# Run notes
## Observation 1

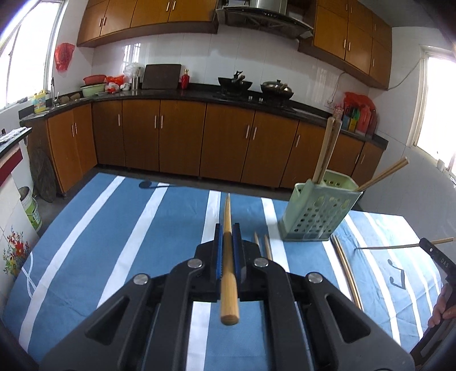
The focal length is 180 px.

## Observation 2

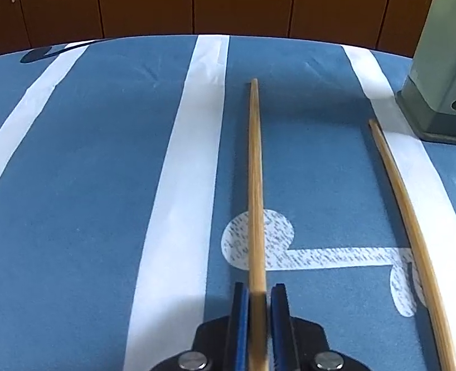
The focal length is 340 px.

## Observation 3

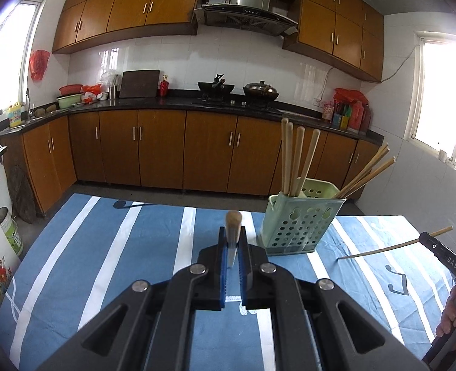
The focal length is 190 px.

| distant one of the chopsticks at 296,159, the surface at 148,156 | the surface at 148,156 |
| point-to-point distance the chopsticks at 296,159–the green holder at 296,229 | 0.16 meters |
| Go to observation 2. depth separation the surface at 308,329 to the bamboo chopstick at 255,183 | 0.08 meters |
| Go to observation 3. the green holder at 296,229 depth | 0.32 meters |
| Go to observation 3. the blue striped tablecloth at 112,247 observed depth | 0.30 meters |
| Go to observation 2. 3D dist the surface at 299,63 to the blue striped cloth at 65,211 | 0.21 meters |
